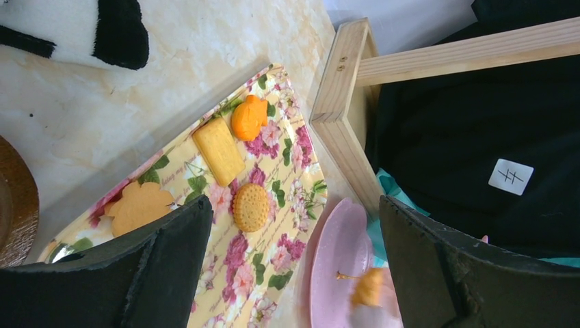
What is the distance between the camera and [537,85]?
459 millimetres

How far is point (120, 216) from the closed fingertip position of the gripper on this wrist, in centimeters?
11.3

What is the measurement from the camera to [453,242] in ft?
0.283

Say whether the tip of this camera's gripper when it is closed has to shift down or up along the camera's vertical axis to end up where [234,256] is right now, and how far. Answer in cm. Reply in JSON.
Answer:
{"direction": "down", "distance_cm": 6.9}

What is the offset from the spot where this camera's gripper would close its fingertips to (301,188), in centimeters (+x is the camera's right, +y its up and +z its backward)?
(0.9, -1.3, -24.9)

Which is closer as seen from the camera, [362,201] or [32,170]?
[32,170]

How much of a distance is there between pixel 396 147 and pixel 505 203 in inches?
8.80

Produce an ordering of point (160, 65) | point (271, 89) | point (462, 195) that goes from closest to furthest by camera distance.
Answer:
point (160, 65), point (271, 89), point (462, 195)

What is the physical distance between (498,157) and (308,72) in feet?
1.157

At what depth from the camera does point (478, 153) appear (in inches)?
20.29

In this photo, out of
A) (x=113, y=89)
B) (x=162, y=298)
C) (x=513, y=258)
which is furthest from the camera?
(x=113, y=89)

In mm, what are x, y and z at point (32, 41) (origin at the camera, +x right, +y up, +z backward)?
(-132, 62, -147)

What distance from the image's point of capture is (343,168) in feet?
1.672

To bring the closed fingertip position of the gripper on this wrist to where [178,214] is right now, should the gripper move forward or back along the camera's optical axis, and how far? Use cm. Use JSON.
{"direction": "back", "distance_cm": 3.5}

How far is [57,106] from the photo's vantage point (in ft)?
0.549

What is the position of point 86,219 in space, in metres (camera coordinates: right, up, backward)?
(-0.119, -0.032, -0.168)

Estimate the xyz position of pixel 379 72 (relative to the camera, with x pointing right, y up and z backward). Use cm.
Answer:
(12.8, 13.7, -44.3)

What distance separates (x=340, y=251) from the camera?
50.8 cm

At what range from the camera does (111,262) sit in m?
0.070

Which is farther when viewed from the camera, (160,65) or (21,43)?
(160,65)

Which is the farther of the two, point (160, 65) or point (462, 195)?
point (462, 195)

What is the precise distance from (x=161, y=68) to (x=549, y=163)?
0.553 meters

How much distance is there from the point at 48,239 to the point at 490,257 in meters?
0.206

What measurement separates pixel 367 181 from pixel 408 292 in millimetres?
430

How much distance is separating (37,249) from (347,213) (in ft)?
1.410

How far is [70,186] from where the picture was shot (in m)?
0.172

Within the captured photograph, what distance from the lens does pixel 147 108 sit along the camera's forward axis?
0.705 ft
